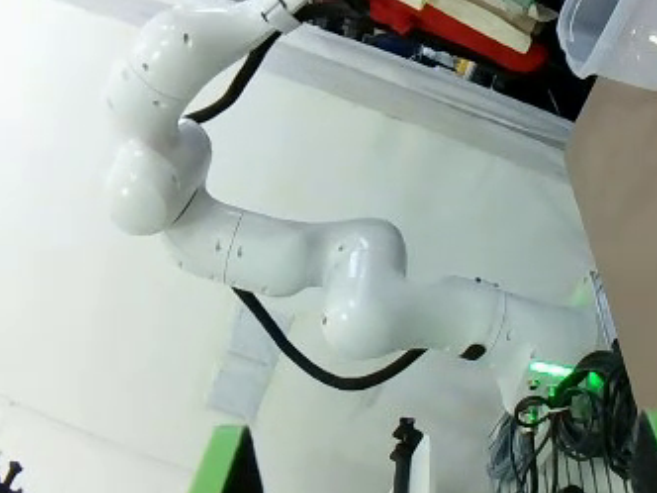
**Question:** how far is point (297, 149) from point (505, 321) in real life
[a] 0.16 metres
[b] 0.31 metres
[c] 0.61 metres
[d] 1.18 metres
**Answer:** d

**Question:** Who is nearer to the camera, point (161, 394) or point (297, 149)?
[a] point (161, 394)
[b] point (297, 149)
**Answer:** b

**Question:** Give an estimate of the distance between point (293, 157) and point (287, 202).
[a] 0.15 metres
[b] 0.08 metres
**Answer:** a

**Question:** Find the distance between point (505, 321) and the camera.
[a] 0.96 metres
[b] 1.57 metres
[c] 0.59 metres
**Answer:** a

